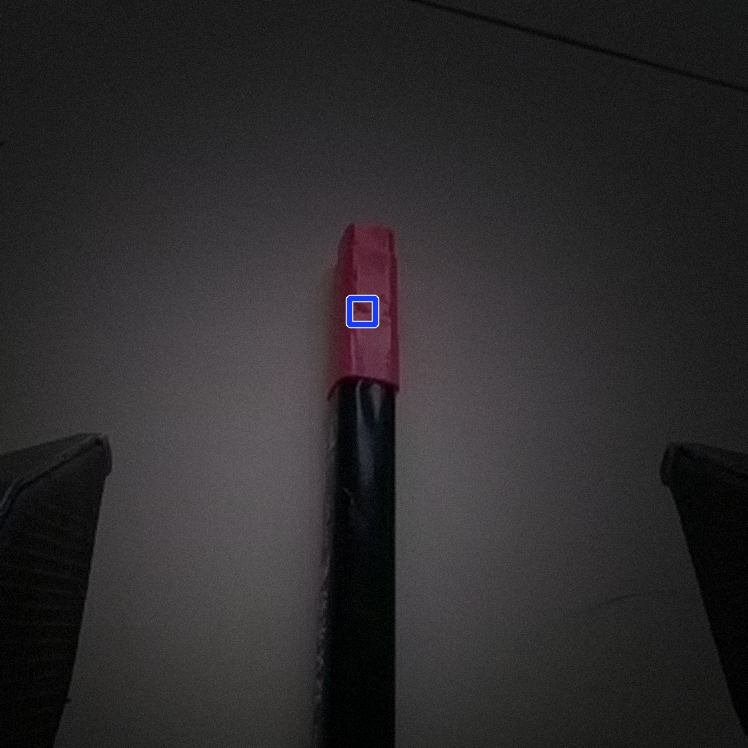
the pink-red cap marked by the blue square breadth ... 11 mm
